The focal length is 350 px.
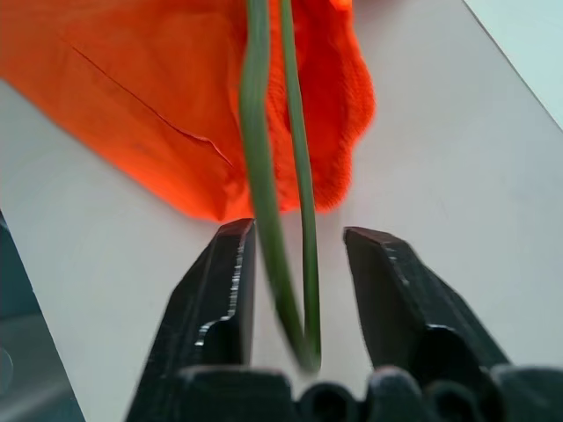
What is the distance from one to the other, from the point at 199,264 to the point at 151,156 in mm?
171

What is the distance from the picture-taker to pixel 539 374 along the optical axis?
56 mm

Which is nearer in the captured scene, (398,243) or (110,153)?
(398,243)

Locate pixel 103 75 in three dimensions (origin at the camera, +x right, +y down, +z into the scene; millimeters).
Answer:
(-121, -94, 239)

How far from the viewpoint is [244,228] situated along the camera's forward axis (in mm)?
84

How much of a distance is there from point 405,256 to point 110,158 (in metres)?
0.205

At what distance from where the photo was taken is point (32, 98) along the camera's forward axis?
23.2 centimetres

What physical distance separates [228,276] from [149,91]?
8.29 inches

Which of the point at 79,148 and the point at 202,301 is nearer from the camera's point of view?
the point at 202,301

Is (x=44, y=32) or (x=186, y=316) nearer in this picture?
(x=186, y=316)

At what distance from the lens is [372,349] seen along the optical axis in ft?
0.261

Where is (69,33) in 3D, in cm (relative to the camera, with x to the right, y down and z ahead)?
(-14.8, -12.6, 24.5)

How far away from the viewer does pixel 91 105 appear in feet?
0.762

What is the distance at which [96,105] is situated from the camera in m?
0.233

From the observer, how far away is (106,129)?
0.228 metres

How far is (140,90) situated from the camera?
0.238m

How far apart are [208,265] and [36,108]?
0.781 ft
